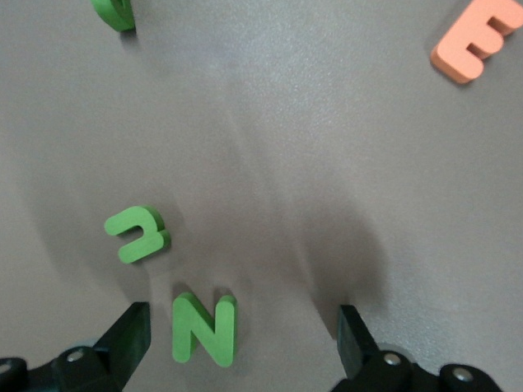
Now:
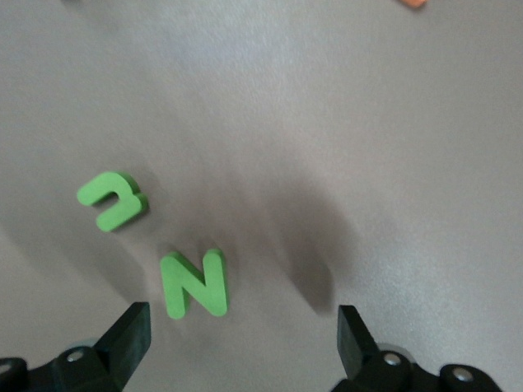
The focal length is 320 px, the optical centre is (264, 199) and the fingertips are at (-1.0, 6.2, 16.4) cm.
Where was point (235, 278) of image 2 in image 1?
[246, 330]
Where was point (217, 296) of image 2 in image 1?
[225, 346]
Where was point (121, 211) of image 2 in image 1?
[143, 245]
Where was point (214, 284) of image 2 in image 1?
[223, 333]
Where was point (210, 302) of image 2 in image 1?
[217, 351]
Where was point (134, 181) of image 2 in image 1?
[160, 218]
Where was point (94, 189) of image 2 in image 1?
[121, 220]
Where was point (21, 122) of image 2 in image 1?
[67, 148]
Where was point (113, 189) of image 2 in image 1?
[139, 224]
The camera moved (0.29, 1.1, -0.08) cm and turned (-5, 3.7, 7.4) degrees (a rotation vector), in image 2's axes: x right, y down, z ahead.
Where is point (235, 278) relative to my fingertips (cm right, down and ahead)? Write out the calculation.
Match in image 1: (246, 330)
Lens distortion: small
With the camera's turn undone = (246, 330) rotated by (5, -3.7, -7.4) degrees = (241, 301)
Shift in y = 301 - 278 = 23 px
Pixels from centre = 301 - 199 = 102 px
Depth = (focal length · move down - pixels from centre · move ahead) / shift = (320 · 1.1 - 102 · (-0.08)) / 23 = (352 - (-8.16)) / 23 = 360.16 / 23 = 15.7 cm
Right of the camera = (x - centre x) · depth / focal length = (235 - 264) · 15.7 / 320 = -1.4 cm
Down from the camera = (y - centre y) · depth / focal length = (278 - 199) · 15.7 / 320 = 3.9 cm
From the fingertips = (right, down, depth) - fingertips = (-1.4, 3.9, 15.7) - (-1.0, 6.2, 16.4) = (-0.4, -2.3, -0.7) cm
Is that point where the fingertips would close? no
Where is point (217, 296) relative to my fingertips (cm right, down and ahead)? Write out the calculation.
Match in image 1: (225, 346)
Lens distortion: small
With the camera's turn undone = (225, 346) rotated by (5, -3.7, -7.4) degrees = (223, 319)
Shift in y = 319 - 296 = 23 px
Pixels from centre = 319 - 199 = 120 px
Depth = (focal length · move down - pixels from centre · move ahead) / shift = (320 · 1.1 - 120 · (-0.08)) / 23 = (352 - (-9.6)) / 23 = 361.6 / 23 = 15.7 cm
Right of the camera = (x - centre x) · depth / focal length = (217 - 264) · 15.7 / 320 = -2.3 cm
Down from the camera = (y - centre y) · depth / focal length = (296 - 199) · 15.7 / 320 = 4.8 cm
From the fingertips = (right, down, depth) - fingertips = (-2.3, 4.8, 15.7) - (-1.0, 6.2, 16.4) = (-1.3, -1.4, -0.7) cm
Is that point where the fingertips would close? maybe
